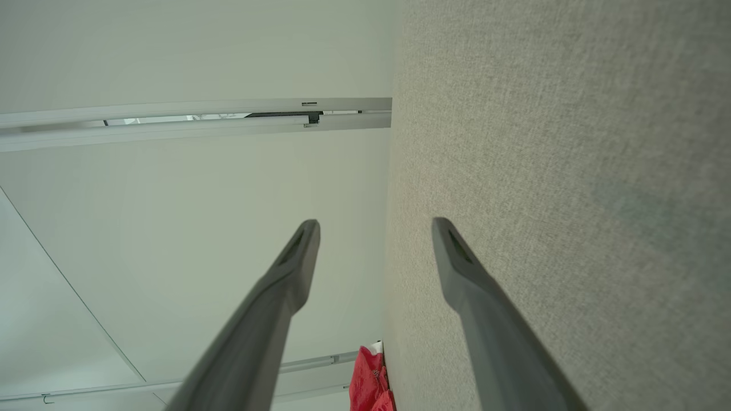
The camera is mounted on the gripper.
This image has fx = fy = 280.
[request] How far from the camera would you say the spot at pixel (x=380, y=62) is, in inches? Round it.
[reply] The camera sees the spot at pixel (x=380, y=62) at a depth of 26 inches.
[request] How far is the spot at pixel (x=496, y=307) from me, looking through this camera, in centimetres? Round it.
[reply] The camera is separated from the spot at pixel (x=496, y=307) by 7 centimetres.
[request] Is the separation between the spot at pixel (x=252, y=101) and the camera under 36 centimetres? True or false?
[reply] false
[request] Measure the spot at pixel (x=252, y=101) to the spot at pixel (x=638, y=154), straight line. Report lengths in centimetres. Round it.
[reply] The actual distance between the spot at pixel (x=252, y=101) and the spot at pixel (x=638, y=154) is close to 70 centimetres.
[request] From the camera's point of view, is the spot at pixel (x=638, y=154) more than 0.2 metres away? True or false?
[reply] false
